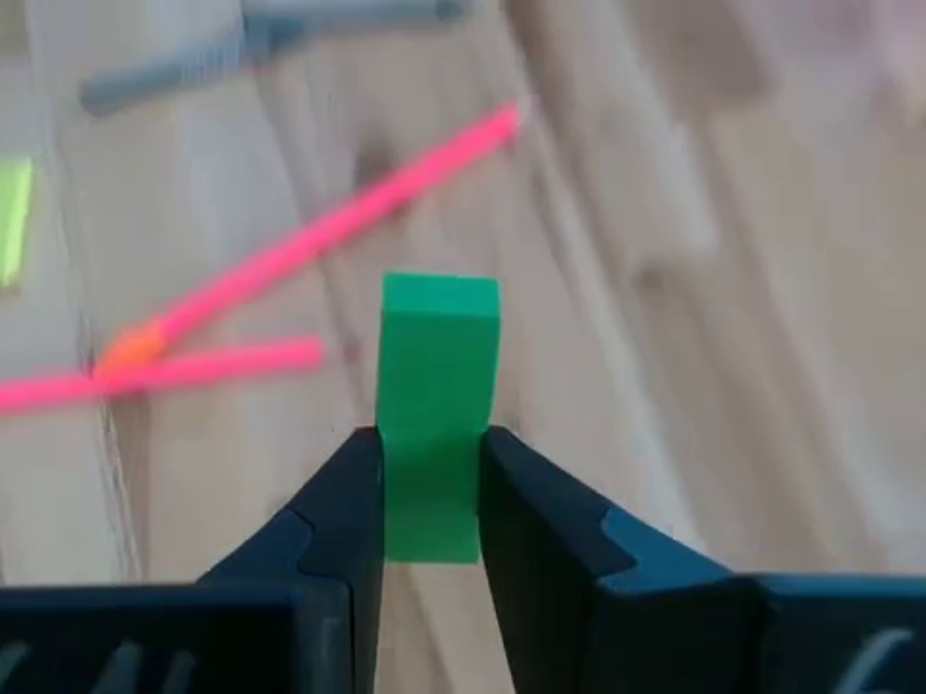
The span of the green eraser at (436, 417) from edge to edge is 0.7 inches.
In the real world, the longest dimension of the green eraser at (436, 417) is about 1.9 inches.
